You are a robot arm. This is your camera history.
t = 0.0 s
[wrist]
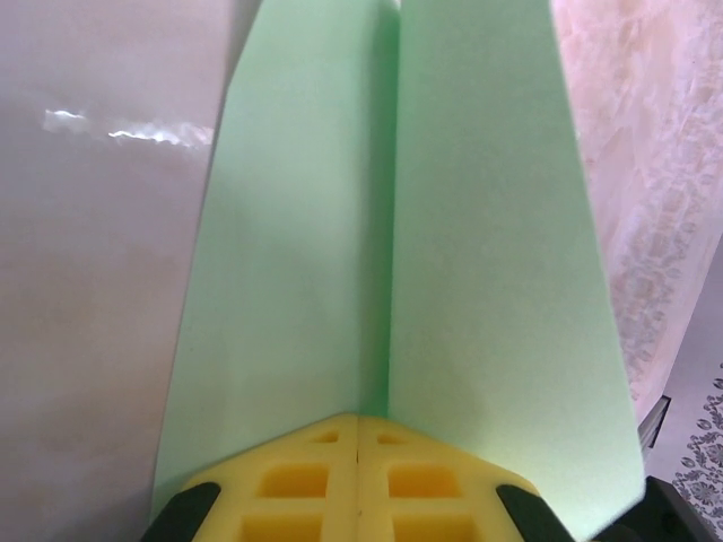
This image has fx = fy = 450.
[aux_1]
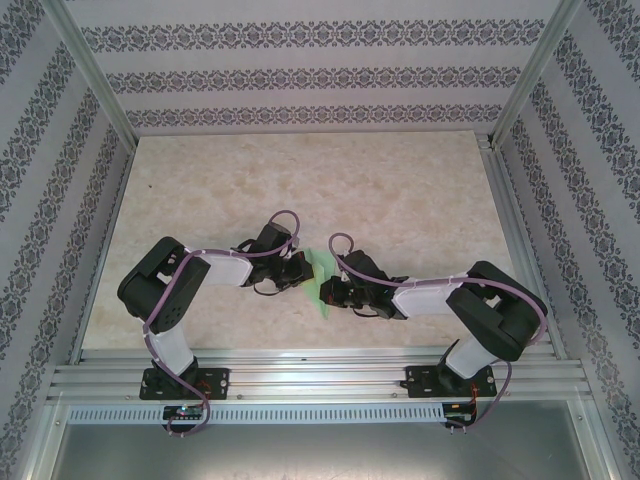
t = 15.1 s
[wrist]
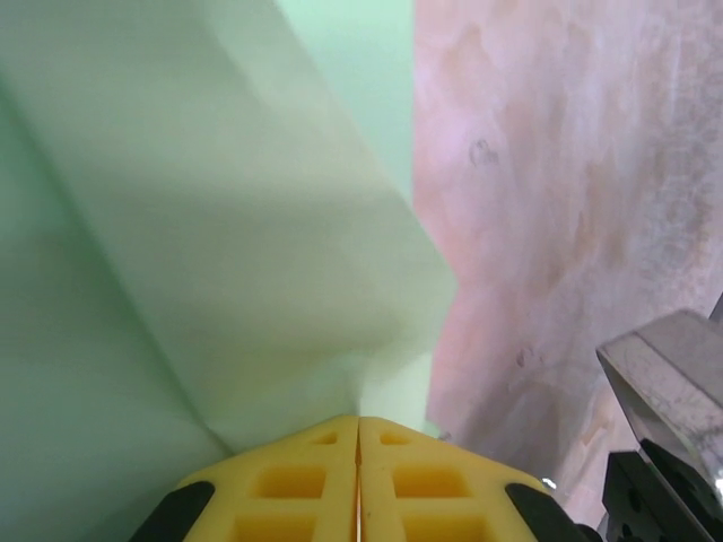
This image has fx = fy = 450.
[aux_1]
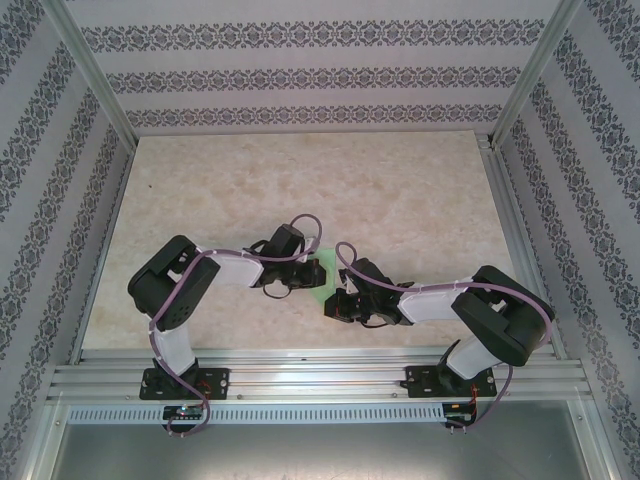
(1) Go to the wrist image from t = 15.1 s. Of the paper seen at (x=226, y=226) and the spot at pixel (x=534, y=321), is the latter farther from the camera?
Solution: Yes
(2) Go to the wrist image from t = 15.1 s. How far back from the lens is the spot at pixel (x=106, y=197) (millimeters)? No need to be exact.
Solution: 59 mm
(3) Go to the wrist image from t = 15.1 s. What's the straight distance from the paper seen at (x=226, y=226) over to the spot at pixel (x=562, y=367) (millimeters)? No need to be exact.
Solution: 152 mm
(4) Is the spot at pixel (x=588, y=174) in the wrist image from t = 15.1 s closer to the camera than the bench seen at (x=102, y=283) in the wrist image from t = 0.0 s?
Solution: No
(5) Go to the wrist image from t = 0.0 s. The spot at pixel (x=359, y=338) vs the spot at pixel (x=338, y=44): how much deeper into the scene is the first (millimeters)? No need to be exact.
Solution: 22 mm
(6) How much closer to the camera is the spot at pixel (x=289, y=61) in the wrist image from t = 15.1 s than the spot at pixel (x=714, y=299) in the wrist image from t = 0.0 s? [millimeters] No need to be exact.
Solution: 464 mm
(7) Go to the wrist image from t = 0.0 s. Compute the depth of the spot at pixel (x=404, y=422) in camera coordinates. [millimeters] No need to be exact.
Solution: 87 mm
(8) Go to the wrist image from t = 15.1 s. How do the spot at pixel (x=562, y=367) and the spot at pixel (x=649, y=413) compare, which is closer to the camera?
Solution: The spot at pixel (x=649, y=413)
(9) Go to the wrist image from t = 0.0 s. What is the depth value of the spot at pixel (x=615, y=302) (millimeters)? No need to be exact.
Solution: 223 mm
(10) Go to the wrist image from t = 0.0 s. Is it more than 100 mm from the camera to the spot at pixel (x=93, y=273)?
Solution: No
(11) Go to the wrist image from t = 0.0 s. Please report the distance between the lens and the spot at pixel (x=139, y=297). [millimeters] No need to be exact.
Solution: 55 mm
